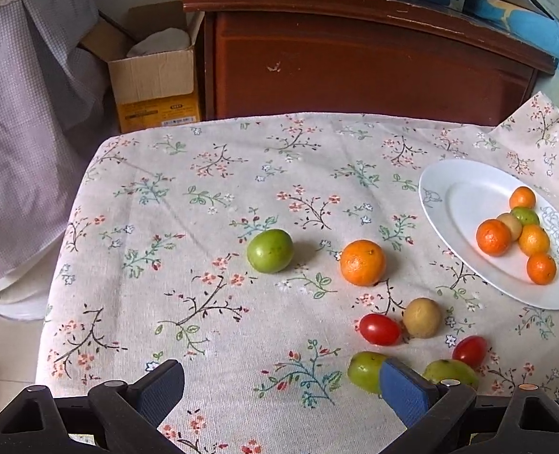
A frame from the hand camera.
1. Estimate the distance between the camera and the dark wooden cabinet at <359, 58>. A rough figure will do.
Approximately 37 centimeters.
2. How far off is pixel <416, 12> from whoever took this picture? A rough figure will do.
32 centimeters or so.
3. Quick one: depth of the cardboard box at <153, 77>? A rough figure will do.
46 centimeters, roughly.
4. Let me know the depth of pixel <89, 136>. A rough figure will do.
Pixel <89, 136> sits about 49 centimeters away.
5. In three-dimensional space, how far apart are the cardboard box at <153, 77> and pixel <29, 130>? A rough figure will do.
Around 19 centimeters.
